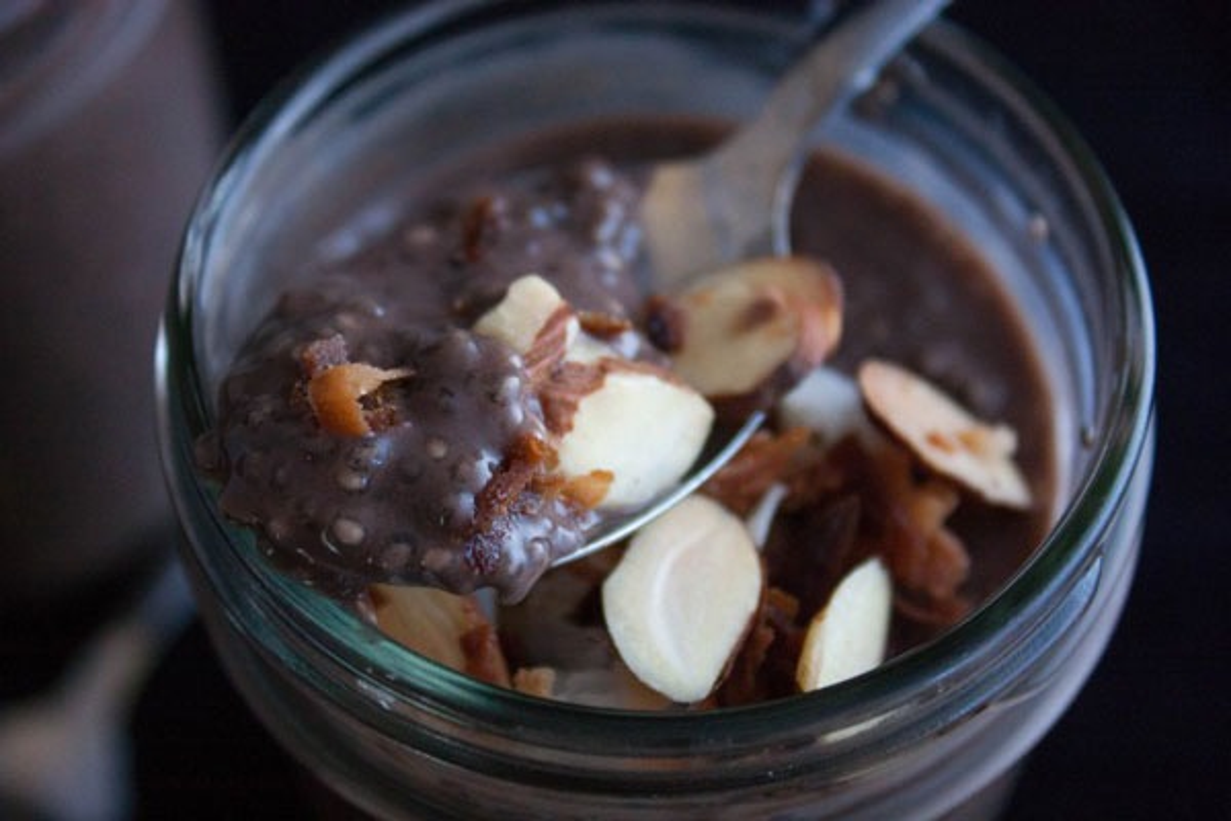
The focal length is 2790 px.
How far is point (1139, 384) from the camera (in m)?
0.227
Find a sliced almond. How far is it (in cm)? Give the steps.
Location: (684, 598)
Edge pixels: (659, 690), (710, 499)
Span in the image = √((710 - 659)² + (690 - 499)²) = 198 px
Real span ≈ 1.6 cm
Distance = focal length · real span / span in the image = 2790 · 1.6 / 198 = 22.5 cm
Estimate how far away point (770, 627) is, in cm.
22.9
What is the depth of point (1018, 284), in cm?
26.7
